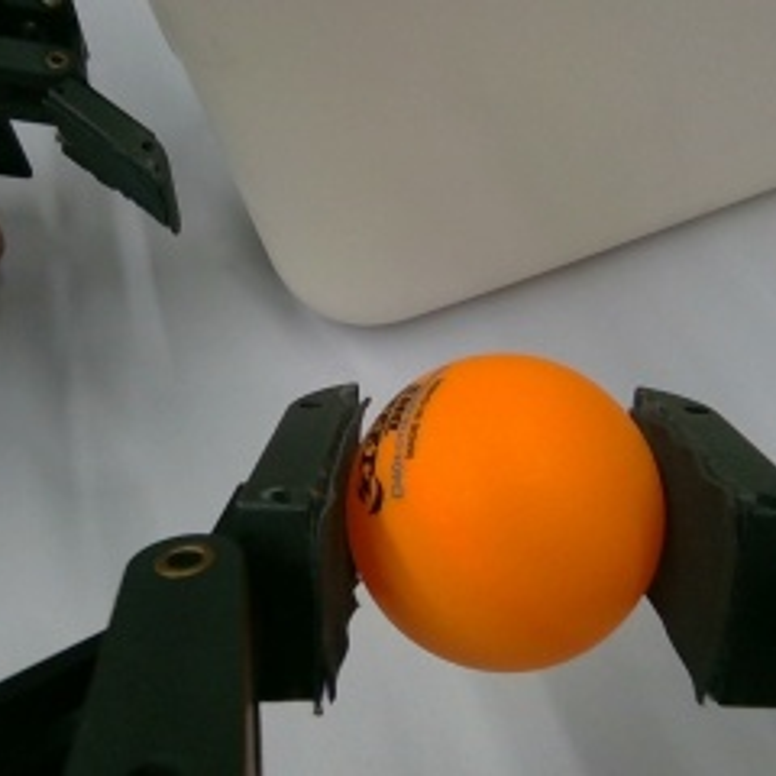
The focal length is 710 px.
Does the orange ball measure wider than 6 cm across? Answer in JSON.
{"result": false}
